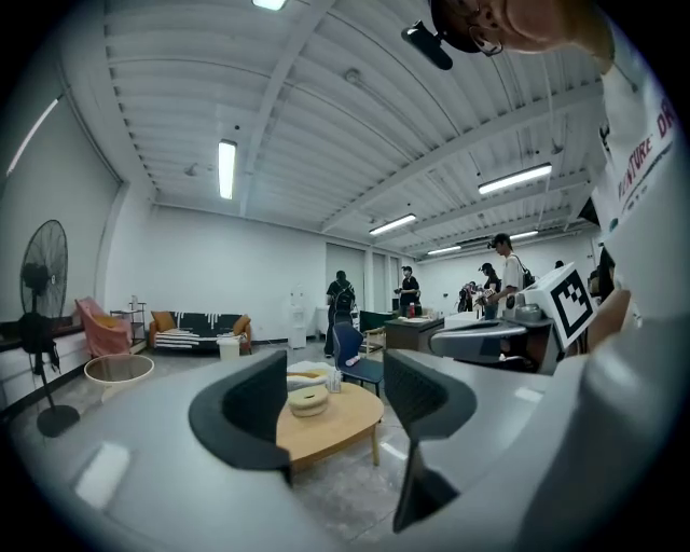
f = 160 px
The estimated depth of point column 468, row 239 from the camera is 14.2 ft.
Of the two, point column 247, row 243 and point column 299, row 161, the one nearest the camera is point column 299, row 161.
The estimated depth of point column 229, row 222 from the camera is 9.8 ft.
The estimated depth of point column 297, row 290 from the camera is 10.7 ft.
